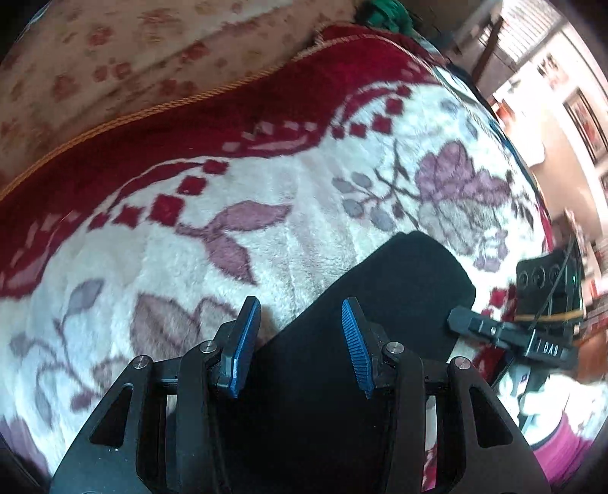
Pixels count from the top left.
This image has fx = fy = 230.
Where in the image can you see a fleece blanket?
[304, 198]
